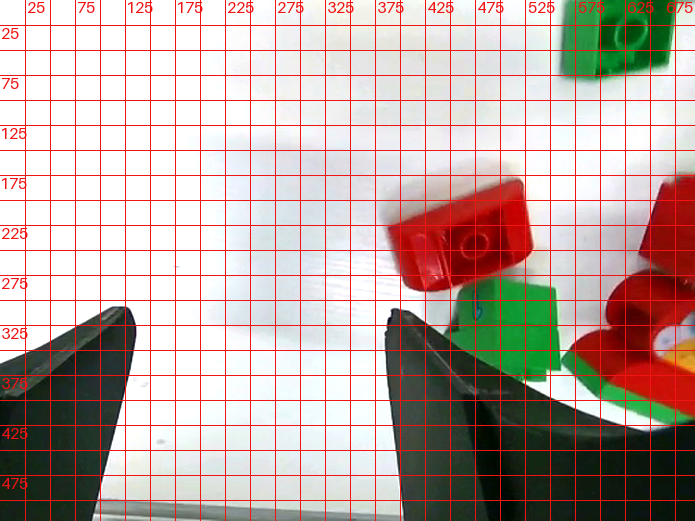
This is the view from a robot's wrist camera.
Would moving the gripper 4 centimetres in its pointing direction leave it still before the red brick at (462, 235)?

yes

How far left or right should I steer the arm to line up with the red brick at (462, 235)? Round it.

9 centimetres right or so.

